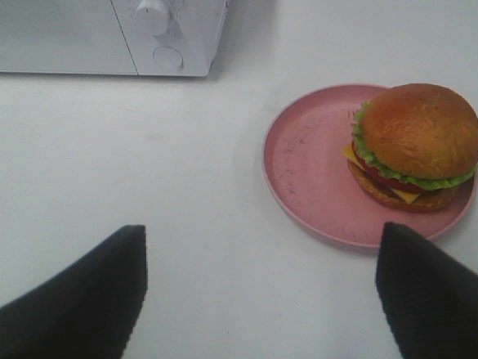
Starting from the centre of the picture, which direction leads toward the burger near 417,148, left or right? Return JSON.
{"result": "right"}
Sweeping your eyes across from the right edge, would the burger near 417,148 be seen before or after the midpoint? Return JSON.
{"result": "before"}
